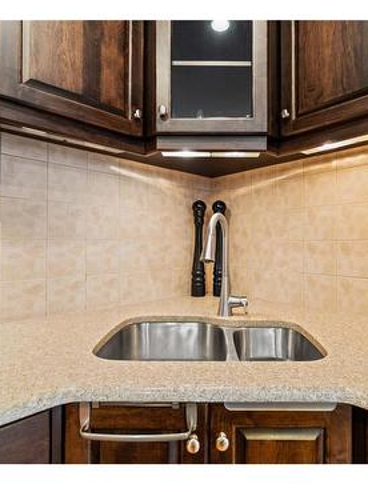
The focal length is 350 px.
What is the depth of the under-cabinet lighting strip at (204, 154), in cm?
118.5
